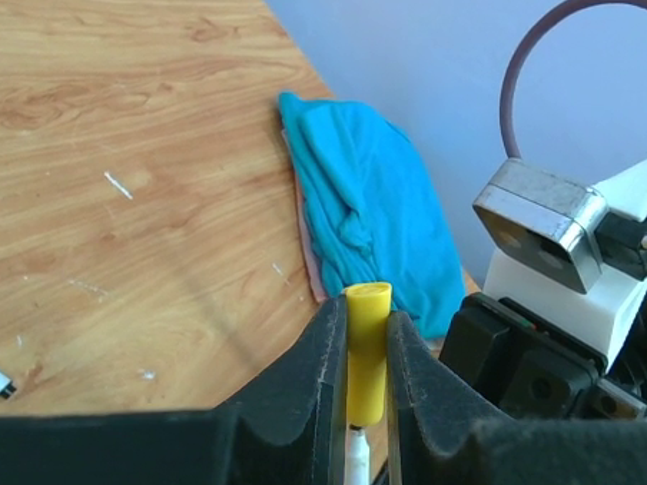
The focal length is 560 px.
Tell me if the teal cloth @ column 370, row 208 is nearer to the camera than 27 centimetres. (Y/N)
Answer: N
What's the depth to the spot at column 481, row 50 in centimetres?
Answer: 67.9
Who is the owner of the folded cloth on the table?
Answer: The photo cannot show that.
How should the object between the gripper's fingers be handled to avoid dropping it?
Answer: It should be held with a steady, moderate grip and released only once it is securely supported.
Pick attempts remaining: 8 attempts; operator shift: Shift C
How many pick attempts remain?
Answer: 8 attempts
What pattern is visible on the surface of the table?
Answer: The table surface has a wood-grain pattern.
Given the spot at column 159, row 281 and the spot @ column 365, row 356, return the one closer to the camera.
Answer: spot @ column 365, row 356
